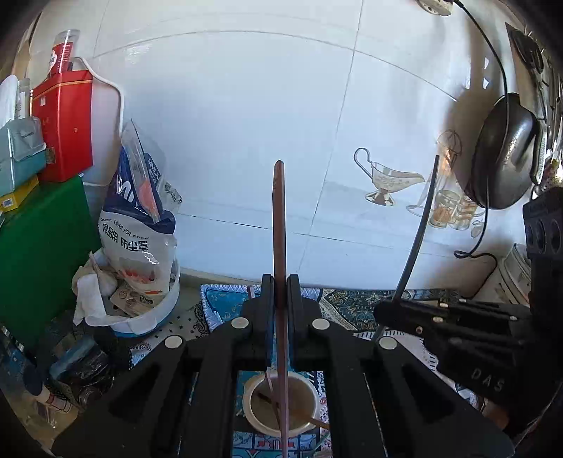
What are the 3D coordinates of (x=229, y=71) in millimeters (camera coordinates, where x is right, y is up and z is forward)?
(-69, 206, 227)

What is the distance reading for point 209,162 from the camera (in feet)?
0.972

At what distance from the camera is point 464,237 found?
0.352m

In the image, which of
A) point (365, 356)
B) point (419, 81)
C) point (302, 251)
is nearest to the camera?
point (365, 356)

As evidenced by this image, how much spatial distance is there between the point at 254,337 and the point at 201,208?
0.978 feet

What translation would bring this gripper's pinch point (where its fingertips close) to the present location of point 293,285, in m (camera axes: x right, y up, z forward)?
(0.006, 0.005, -0.022)

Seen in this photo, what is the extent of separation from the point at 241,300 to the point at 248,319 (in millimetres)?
360

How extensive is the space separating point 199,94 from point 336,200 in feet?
0.843

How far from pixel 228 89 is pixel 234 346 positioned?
0.950 feet

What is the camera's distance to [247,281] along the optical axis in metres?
0.417

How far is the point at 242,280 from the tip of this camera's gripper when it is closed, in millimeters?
306

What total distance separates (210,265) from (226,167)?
199 millimetres

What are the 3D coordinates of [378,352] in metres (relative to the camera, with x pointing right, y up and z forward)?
(0.034, -0.045, 0.063)

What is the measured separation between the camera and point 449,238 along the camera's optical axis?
356mm

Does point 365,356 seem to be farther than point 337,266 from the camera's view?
No

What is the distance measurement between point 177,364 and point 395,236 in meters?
0.388

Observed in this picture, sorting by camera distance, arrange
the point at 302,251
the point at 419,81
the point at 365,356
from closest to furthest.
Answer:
the point at 365,356, the point at 419,81, the point at 302,251

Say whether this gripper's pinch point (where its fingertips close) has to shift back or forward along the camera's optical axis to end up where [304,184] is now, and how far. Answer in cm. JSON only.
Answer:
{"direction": "forward", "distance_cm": 18.3}

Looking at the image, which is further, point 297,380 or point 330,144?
point 330,144

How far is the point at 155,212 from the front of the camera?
7.97 inches

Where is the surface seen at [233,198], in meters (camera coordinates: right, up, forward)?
(-0.076, 0.044, 0.328)

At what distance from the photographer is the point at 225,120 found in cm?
26.4

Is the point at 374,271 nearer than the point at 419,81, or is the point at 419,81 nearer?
the point at 419,81

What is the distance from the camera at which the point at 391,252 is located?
14.80 inches

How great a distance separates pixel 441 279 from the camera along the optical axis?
41.9 cm

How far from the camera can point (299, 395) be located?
0.715ft

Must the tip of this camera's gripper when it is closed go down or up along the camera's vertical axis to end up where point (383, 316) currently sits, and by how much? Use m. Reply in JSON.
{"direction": "down", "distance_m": 0.028}
